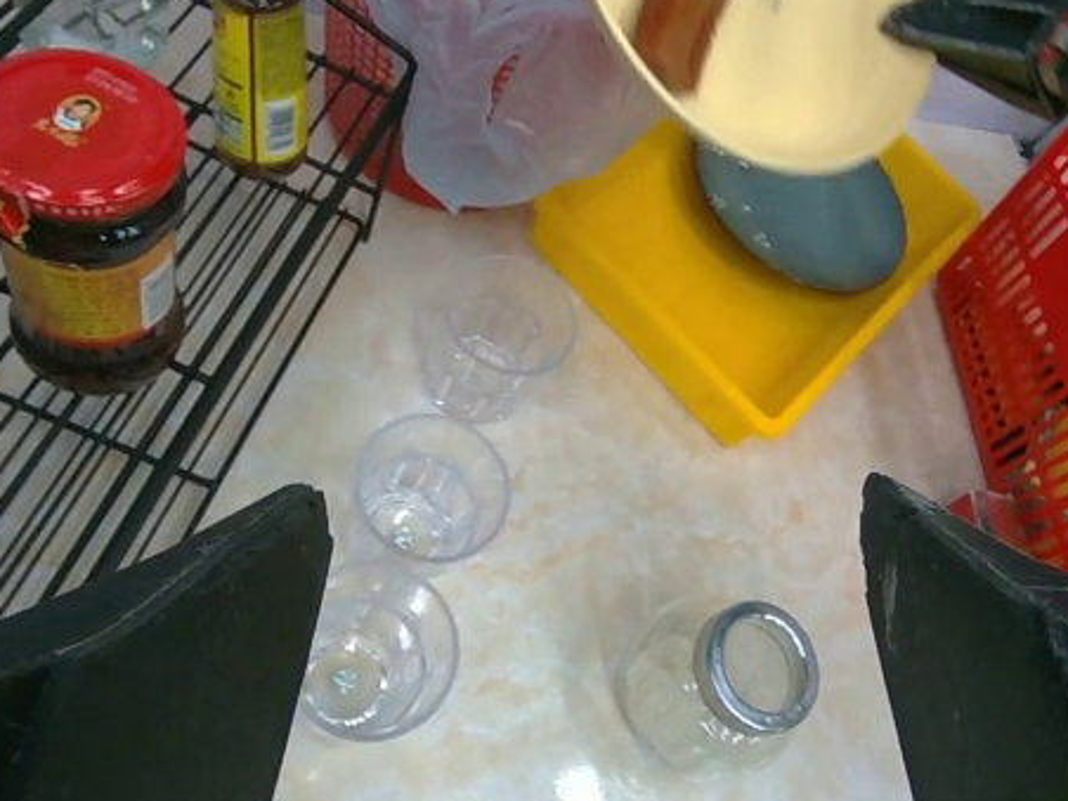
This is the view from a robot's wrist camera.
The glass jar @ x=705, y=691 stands 10.7 cm high.
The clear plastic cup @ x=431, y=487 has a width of 9.5 cm.
